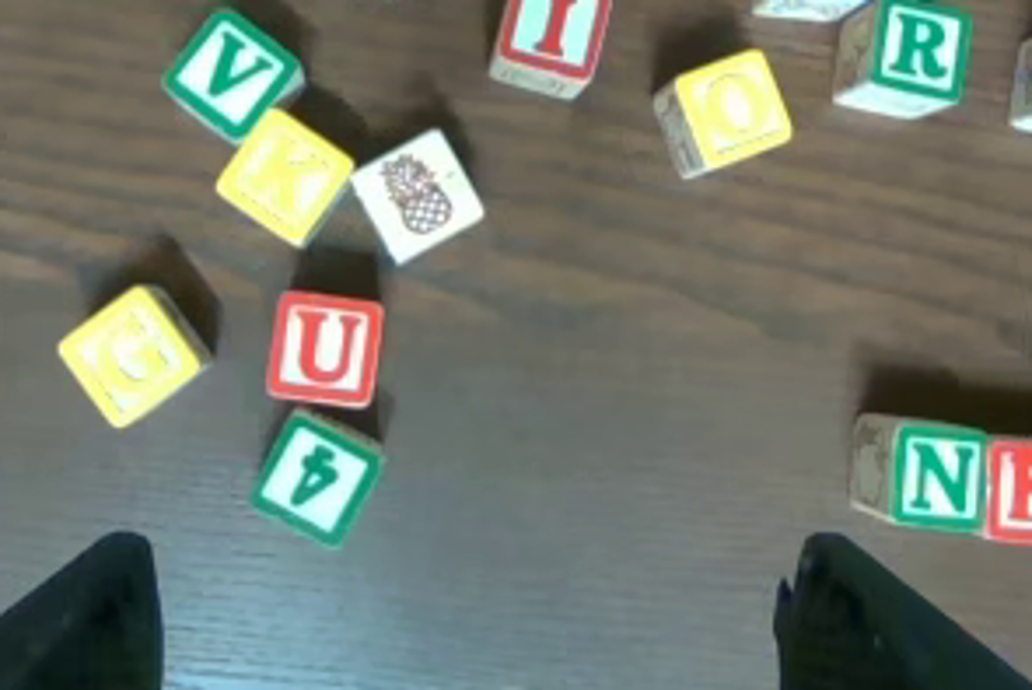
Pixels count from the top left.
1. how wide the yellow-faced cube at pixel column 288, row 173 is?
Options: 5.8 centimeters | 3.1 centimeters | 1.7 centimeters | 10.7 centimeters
3.1 centimeters
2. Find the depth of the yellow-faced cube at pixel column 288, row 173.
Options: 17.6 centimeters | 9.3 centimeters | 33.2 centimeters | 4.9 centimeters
33.2 centimeters
